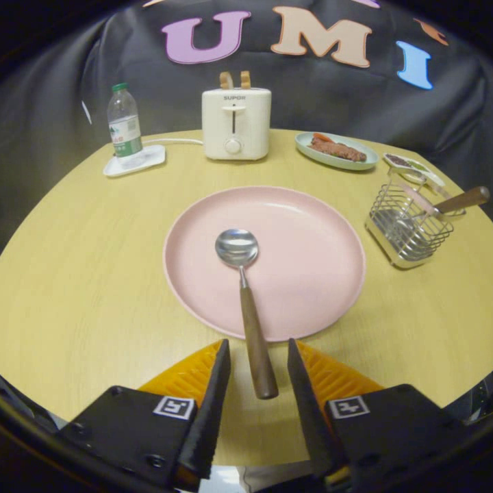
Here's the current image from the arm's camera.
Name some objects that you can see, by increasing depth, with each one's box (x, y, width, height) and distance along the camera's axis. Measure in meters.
1. pink plate: [164, 186, 202, 156]; 0.226 m
2. utensil with brown handle: [215, 229, 64, 170]; 0.230 m
3. clear plastic bottle: [108, 83, 34, 75]; 0.270 m
4. white toaster: [202, 88, 69, 72]; 0.316 m
5. cooked meat: [309, 136, 58, 26]; 0.408 m
6. light green oval plate: [295, 132, 84, 38]; 0.480 m

